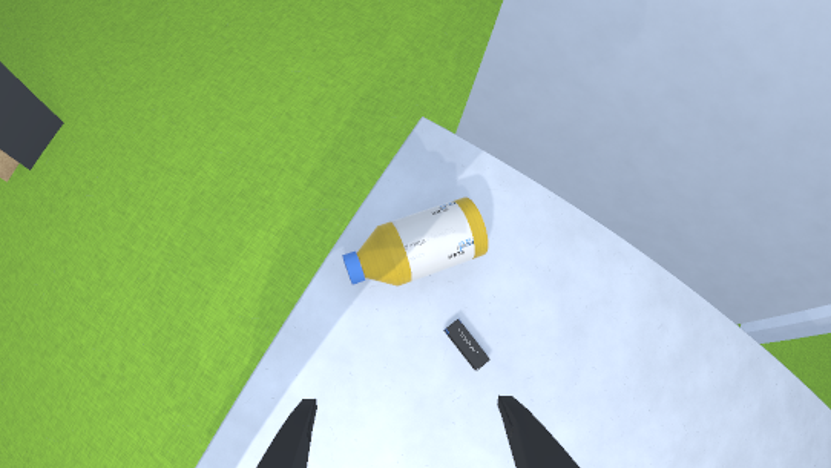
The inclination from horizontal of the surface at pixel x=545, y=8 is 90°.
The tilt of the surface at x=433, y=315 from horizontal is 0°.
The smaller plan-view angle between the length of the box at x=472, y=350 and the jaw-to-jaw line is 53°.
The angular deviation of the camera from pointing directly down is 19°.
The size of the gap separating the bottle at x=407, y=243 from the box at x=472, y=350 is 5 cm.
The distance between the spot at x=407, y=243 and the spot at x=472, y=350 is 13 cm.
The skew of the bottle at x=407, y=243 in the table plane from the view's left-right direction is 21°.
